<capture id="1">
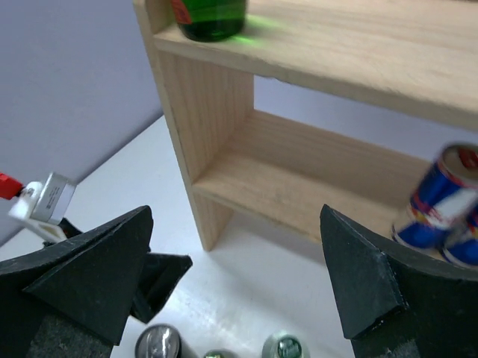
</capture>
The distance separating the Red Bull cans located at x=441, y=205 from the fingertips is 22.6 cm.
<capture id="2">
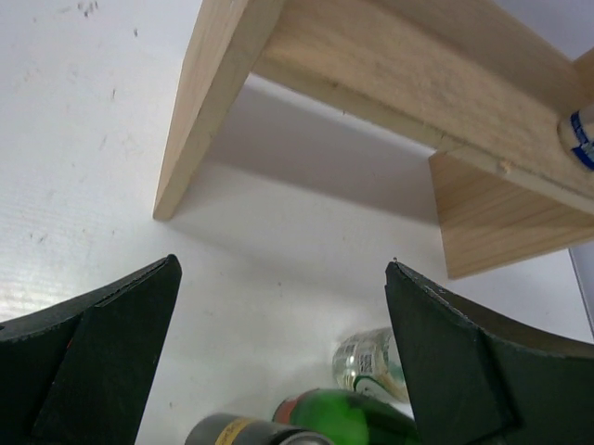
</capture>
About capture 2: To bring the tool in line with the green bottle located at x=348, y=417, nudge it right.
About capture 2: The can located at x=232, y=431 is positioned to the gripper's left.
